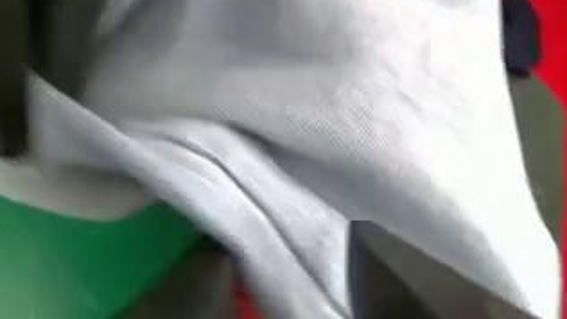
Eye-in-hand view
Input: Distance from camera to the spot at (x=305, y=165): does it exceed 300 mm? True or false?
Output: false
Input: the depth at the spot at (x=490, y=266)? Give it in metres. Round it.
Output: about 0.13 m
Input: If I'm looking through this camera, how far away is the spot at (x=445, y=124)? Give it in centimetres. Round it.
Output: about 13 cm
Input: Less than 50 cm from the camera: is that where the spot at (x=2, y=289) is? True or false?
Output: true
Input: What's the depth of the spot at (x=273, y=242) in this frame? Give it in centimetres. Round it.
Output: about 11 cm
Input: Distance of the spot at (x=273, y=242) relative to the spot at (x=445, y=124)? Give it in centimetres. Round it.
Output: about 5 cm
